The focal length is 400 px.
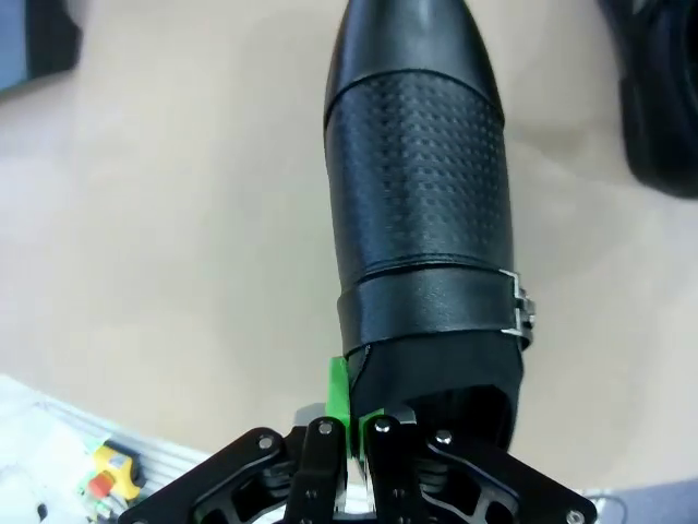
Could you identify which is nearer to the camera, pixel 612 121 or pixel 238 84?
pixel 612 121

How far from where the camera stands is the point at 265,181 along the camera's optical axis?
26.2 centimetres

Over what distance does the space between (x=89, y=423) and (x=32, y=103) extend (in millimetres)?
559

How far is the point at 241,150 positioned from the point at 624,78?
0.27m

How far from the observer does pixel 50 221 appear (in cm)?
31.7

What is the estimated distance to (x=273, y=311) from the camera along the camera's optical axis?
0.29 metres

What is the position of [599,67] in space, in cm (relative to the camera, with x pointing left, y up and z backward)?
(-16.2, 13.1, -19.6)

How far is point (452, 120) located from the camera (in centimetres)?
12.5

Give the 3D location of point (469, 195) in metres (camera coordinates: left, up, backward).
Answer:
(-0.039, 0.024, -0.123)

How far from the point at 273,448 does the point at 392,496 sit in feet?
0.12

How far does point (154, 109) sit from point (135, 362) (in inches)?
9.01

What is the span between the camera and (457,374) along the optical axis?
0.376ft

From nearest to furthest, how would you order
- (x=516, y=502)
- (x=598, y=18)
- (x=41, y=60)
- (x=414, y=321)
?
(x=516, y=502)
(x=414, y=321)
(x=598, y=18)
(x=41, y=60)

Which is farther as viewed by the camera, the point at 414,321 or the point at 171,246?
the point at 171,246

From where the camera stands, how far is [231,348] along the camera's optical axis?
0.998ft

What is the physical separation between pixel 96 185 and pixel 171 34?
5.68 inches

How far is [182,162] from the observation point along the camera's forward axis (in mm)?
271

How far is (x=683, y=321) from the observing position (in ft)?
0.73

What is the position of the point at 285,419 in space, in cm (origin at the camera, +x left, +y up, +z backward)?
(5.3, -12.4, -31.2)

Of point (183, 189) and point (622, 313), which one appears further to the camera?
point (183, 189)

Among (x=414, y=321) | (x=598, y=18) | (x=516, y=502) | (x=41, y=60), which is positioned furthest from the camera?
(x=41, y=60)

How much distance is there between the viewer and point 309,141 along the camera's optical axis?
249mm

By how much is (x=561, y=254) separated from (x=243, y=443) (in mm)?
223
